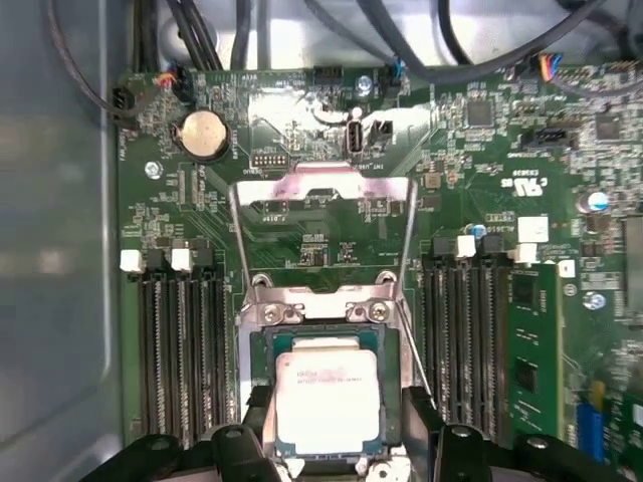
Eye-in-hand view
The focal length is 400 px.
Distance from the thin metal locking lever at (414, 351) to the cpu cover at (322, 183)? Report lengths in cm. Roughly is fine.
8 cm.
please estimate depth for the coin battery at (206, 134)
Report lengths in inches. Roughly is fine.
7 in.
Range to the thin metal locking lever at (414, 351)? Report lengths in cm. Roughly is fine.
17 cm.
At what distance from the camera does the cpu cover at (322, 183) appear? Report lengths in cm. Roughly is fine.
18 cm.
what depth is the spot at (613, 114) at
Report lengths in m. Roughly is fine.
0.18 m.
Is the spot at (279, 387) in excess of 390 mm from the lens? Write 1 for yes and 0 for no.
0
